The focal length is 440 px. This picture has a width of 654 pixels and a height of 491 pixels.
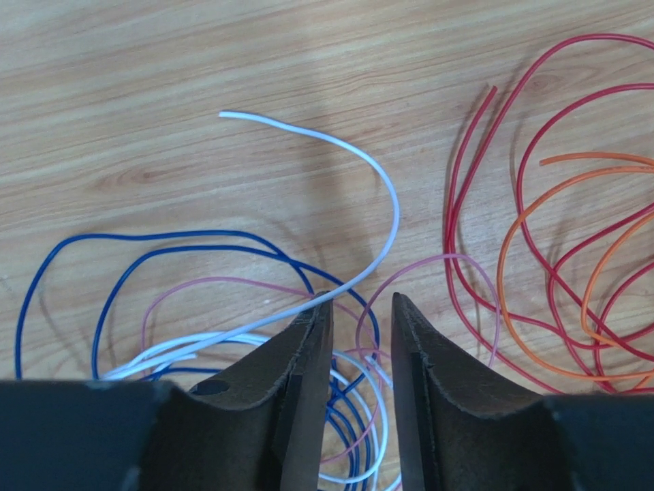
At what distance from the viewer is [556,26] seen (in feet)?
0.484

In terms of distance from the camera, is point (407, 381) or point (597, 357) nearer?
point (407, 381)

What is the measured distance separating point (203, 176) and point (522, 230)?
122 millimetres

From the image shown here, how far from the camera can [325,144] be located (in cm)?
16.0

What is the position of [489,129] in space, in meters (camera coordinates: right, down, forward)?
(0.059, -0.042, 0.157)

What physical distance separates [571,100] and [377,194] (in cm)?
7.8

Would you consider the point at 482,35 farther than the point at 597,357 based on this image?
No

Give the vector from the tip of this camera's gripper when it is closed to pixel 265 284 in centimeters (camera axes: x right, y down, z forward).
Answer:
(-3.5, -0.5, 2.6)

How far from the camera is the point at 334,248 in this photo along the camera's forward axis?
0.557 ft

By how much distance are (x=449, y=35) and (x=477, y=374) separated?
12.0 cm

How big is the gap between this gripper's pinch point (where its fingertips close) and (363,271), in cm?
2.6

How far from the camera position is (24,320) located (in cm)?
18.1

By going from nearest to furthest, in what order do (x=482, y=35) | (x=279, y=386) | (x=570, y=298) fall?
1. (x=279, y=386)
2. (x=482, y=35)
3. (x=570, y=298)

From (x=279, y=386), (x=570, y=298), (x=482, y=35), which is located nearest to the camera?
(x=279, y=386)

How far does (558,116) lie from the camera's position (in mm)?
154

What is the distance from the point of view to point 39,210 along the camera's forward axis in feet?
0.555

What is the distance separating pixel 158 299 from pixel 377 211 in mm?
91

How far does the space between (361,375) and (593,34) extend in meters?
0.154

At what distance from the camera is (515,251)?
16.8 centimetres

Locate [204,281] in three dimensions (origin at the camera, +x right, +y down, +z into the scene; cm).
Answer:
(-4.7, 1.4, 17.5)

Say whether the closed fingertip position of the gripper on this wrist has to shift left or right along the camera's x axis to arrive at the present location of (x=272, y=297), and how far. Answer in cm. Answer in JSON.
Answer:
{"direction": "left", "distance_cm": 3.3}

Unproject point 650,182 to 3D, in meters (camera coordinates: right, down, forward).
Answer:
(0.125, -0.024, 0.160)

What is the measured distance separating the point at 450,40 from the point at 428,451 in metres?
0.135

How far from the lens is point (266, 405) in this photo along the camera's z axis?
0.192ft

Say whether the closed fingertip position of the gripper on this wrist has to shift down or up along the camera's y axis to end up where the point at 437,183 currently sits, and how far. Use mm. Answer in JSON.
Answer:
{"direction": "up", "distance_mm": 43}

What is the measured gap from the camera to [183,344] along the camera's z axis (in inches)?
7.14
